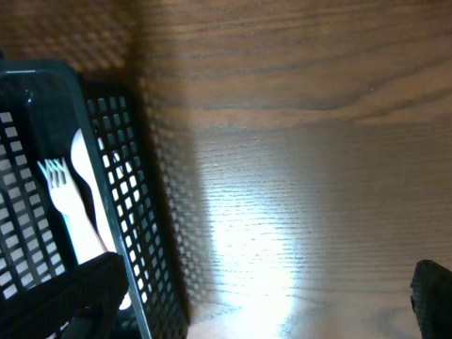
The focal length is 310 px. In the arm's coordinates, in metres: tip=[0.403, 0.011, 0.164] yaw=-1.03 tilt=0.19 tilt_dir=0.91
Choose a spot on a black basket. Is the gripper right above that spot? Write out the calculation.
Black basket: at (34, 103)
Spot straight below the gripper: (281, 157)
Gap right in the image ≈ -0.216 m
Gap up in the image ≈ 0.047 m
Image right, in the arm's axes = (cos(yaw), sin(yaw)) = (cos(-1.03), sin(-1.03)) = (0.515, -0.857)
Image up, in the arm's axes = (-sin(yaw), cos(yaw)) = (0.857, 0.515)
Move = gap right · image right + gap up · image up = -0.216 · (0.515, -0.857) + 0.047 · (0.857, 0.515) = (-0.071, 0.209) m
Target = tip + move = (0.403, 0.011) + (-0.071, 0.209) = (0.332, 0.220) m
Length of the move = √((-0.071)² + 0.209²) = 0.221 m
Lined up (within 0.02 m)? 0.221 ≥ 0.02, so no
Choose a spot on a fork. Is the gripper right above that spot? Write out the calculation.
Fork: at (65, 196)
Spot straight below the gripper: (281, 157)
Gap right in the image ≈ -0.194 m
Gap up in the image ≈ -0.035 m
Image right, in the arm's axes = (cos(yaw), sin(yaw)) = (cos(-1.03), sin(-1.03)) = (0.515, -0.857)
Image up, in the arm's axes = (-sin(yaw), cos(yaw)) = (0.857, 0.515)
Move = gap right · image right + gap up · image up = -0.194 · (0.515, -0.857) + (-0.035) · (0.857, 0.515) = (-0.130, 0.148) m
Target = tip + move = (0.403, 0.011) + (-0.130, 0.148) = (0.273, 0.159) m
Length of the move = √((-0.130)² + 0.148²) = 0.197 m
Lined up (within 0.02 m)? 0.197 ≥ 0.02, so no
